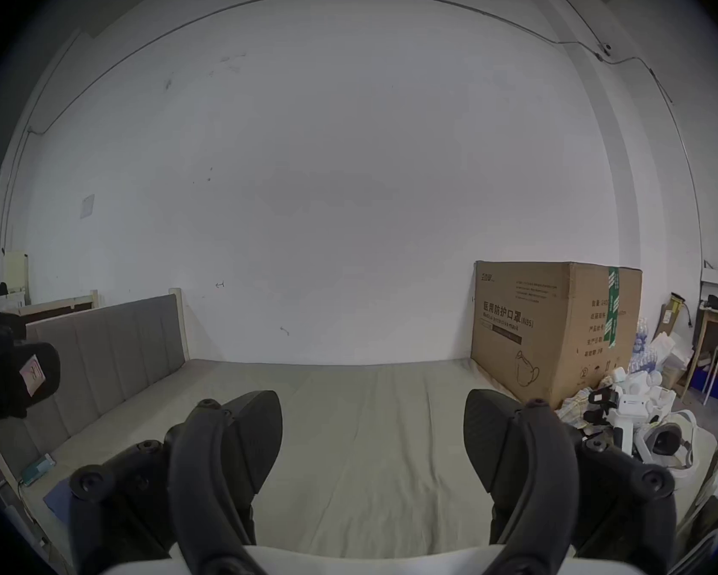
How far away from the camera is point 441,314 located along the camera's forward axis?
1.111 metres

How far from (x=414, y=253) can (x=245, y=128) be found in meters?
1.076

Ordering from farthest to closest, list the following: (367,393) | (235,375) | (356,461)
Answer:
1. (235,375)
2. (367,393)
3. (356,461)

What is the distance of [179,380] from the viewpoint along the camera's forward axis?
2.699 feet

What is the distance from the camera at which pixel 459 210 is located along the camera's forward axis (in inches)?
41.73

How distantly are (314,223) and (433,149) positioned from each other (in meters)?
0.680

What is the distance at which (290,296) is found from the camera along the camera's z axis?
42.64 inches

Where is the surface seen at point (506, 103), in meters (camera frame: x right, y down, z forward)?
(0.848, -1.093, 0.979)

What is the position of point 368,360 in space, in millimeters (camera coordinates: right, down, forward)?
(45, 347, 1117)

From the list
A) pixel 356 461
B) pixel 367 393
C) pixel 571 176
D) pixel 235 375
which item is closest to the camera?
pixel 356 461

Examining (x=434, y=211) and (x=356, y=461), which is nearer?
(x=356, y=461)

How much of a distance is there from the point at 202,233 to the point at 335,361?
92.2 centimetres

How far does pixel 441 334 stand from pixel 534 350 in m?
0.504

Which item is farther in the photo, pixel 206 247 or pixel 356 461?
pixel 206 247

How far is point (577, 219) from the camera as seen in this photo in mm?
1052

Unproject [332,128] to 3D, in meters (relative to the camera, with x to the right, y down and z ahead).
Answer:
(-0.136, -0.767, 1.009)

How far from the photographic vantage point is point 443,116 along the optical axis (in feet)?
3.282

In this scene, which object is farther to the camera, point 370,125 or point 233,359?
point 233,359

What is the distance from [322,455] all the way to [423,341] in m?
0.753

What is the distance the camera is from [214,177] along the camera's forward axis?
101.8 centimetres

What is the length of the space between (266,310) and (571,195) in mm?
1862

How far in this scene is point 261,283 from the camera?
107.5cm

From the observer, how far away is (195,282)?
1.064m
